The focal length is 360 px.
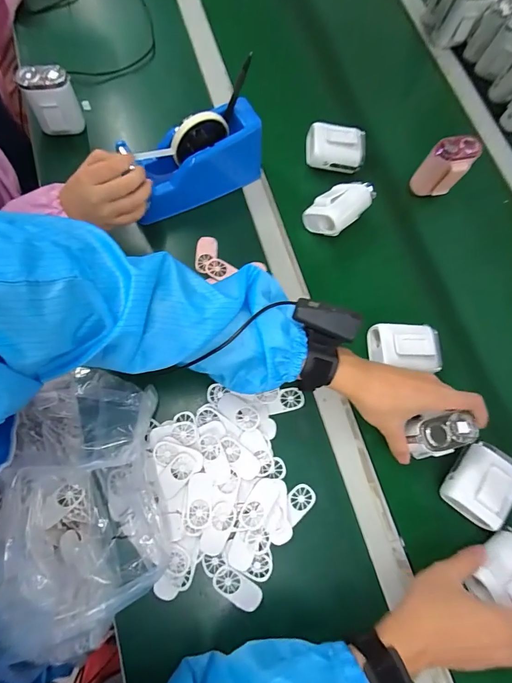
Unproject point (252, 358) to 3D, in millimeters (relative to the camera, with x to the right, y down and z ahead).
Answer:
(-4, 17, 363)

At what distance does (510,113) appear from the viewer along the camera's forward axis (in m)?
0.661

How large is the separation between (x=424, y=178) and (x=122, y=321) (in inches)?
20.83

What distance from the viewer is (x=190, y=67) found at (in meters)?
0.627

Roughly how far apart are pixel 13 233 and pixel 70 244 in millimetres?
45

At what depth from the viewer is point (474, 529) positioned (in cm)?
44.3

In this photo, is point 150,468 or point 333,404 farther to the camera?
point 333,404

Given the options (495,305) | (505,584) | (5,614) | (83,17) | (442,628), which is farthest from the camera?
(83,17)

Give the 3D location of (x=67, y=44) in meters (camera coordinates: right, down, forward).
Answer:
(-0.386, -0.605, 0.726)

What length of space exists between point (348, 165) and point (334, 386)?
0.384 m

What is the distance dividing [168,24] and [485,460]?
0.855 metres

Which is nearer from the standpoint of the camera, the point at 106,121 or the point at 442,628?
the point at 442,628

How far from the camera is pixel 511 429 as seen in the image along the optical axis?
610mm

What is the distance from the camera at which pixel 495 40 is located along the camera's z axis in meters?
0.671

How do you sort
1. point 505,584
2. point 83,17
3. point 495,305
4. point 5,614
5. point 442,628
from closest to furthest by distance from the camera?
point 5,614 < point 442,628 < point 505,584 < point 495,305 < point 83,17

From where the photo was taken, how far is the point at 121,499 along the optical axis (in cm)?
40.2

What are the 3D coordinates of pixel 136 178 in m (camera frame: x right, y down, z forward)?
(-0.142, -0.192, 0.421)

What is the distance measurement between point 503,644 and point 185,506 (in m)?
0.336

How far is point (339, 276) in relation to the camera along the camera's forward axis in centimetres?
60.8

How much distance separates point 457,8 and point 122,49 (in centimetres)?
64.2

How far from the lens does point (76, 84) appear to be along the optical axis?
1.958 ft

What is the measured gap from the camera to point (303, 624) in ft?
1.280

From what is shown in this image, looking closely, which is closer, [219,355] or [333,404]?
[219,355]
